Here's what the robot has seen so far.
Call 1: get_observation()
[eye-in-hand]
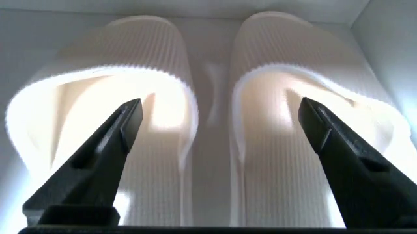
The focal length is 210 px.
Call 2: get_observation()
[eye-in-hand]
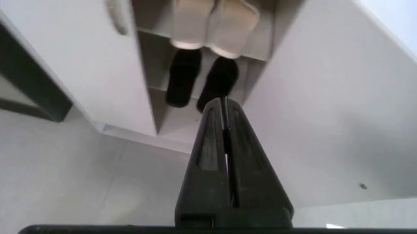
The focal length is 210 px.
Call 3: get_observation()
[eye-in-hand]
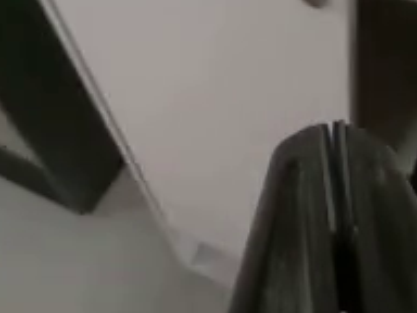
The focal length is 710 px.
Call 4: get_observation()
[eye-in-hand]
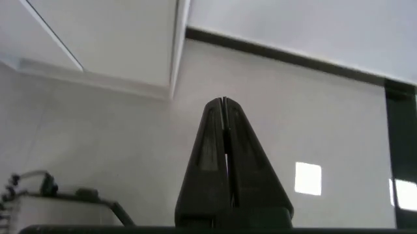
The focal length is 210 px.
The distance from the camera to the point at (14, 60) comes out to 74cm.
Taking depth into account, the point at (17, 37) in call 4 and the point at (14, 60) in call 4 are 25cm apart.
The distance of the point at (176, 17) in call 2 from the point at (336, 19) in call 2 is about 33cm.
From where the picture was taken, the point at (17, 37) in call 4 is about 56cm away.
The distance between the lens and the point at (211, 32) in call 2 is 49cm.
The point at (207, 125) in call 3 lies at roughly 69cm from the camera.
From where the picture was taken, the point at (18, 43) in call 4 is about 59cm away.
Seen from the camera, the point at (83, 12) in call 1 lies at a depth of 21cm.
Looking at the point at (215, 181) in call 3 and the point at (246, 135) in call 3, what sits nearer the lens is the point at (246, 135) in call 3.
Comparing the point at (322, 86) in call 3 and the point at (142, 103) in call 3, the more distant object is the point at (142, 103) in call 3.
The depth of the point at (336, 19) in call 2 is 28cm.
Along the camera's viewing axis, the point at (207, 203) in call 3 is 87cm out.
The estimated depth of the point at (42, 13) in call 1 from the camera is 21cm.
